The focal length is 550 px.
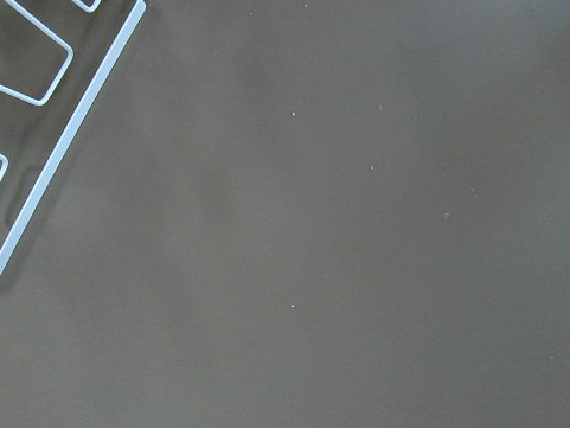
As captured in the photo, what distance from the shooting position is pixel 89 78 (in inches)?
15.17

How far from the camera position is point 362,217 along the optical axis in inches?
14.75

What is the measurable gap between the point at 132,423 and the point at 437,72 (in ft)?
1.036

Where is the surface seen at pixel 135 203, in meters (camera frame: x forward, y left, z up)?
(0.378, 0.102, 0.007)

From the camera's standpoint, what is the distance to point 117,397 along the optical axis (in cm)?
36.8

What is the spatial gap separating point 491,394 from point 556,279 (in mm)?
89

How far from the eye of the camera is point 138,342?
37.1 cm

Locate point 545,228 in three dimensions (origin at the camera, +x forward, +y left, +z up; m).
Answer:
(0.372, -0.176, -0.010)

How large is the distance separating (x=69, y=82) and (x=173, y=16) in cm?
8.6

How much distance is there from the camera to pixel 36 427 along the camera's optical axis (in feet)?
1.206

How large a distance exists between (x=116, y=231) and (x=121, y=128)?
71 mm

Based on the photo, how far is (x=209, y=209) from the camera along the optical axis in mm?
377

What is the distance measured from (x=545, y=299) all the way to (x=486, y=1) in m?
0.209

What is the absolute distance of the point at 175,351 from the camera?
37.0 centimetres

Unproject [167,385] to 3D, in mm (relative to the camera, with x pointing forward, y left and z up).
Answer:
(368, 78, -115)

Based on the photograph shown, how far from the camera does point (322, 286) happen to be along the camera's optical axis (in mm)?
372

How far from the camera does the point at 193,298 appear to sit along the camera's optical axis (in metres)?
0.373

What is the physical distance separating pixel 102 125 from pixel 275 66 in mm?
126
